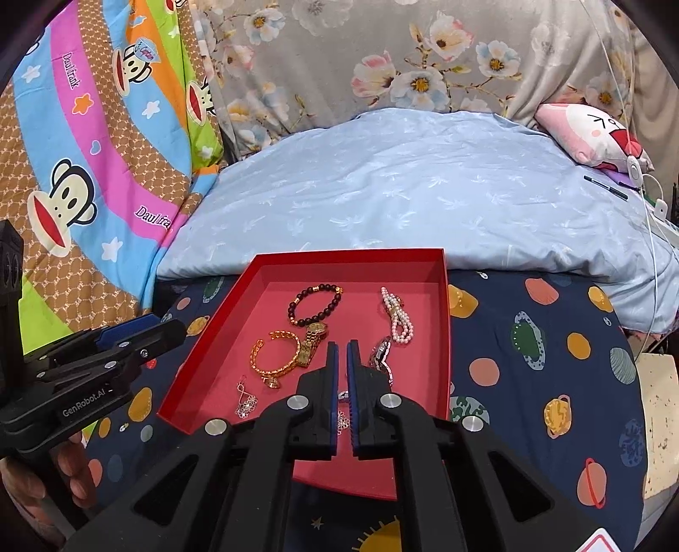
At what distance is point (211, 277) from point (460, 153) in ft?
2.064

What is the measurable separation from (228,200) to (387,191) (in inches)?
15.35

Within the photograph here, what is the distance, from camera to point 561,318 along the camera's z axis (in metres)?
0.216

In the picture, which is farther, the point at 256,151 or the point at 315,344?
the point at 256,151

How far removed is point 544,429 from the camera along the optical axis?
14.7 cm

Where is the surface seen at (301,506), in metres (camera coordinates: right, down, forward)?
(-0.031, 0.174, 0.152)

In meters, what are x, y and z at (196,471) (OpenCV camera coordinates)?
(-0.035, 0.045, 0.045)

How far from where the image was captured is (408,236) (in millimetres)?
328

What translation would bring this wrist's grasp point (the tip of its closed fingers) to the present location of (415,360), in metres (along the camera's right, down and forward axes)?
(0.070, 0.034, 0.106)

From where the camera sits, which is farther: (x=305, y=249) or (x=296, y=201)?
(x=296, y=201)

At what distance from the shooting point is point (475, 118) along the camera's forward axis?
0.727 meters

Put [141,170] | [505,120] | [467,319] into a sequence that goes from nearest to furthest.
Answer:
[467,319]
[141,170]
[505,120]

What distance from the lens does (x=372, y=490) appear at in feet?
0.508

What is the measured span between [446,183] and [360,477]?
18.36 inches

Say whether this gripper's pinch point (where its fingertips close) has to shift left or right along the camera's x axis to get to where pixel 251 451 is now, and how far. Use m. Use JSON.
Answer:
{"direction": "left", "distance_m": 0.024}

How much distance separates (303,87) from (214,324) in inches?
38.54

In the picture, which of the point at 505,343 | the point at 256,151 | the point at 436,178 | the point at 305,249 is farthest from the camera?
the point at 256,151

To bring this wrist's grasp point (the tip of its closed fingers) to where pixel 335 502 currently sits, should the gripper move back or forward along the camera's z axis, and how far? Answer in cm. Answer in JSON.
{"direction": "forward", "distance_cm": 2.3}

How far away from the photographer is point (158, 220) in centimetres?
50.1

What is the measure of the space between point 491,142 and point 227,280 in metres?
0.785

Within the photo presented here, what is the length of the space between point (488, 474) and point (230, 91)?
126.1 centimetres

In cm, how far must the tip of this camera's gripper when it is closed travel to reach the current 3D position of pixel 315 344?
14.3

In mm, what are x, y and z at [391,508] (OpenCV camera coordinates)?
(37, 164, 140)

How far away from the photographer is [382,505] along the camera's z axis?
5.65 inches

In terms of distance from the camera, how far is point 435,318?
264mm

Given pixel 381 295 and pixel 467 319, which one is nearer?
pixel 467 319

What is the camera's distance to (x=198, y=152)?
2.484ft
